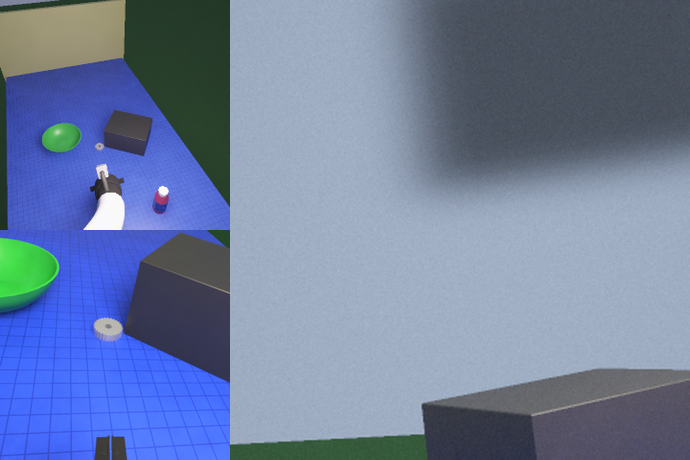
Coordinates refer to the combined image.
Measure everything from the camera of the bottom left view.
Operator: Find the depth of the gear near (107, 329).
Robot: 31.8 centimetres, roughly.
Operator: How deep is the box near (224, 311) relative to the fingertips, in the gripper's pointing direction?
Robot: Something like 12.8 centimetres.
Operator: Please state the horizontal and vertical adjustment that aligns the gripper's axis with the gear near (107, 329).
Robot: 0.2 centimetres left and 4.7 centimetres up.
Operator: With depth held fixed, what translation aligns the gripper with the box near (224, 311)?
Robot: 11.3 centimetres right and 7.2 centimetres up should do it.
